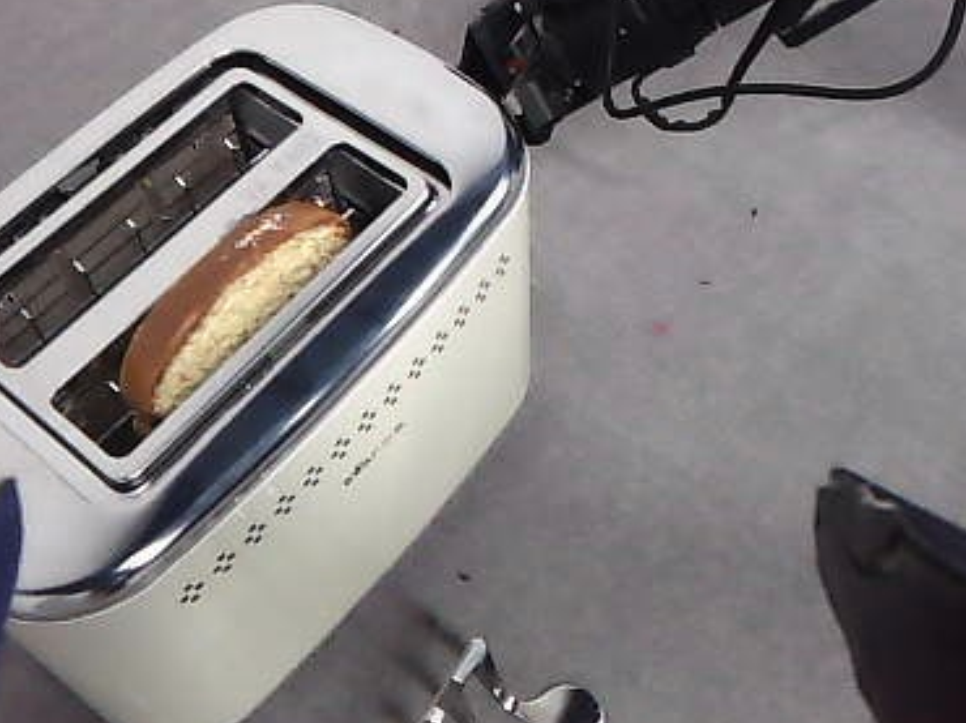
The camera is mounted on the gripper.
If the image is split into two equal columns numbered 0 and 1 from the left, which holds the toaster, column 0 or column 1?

Column 0.

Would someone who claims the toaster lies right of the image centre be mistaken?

Yes.

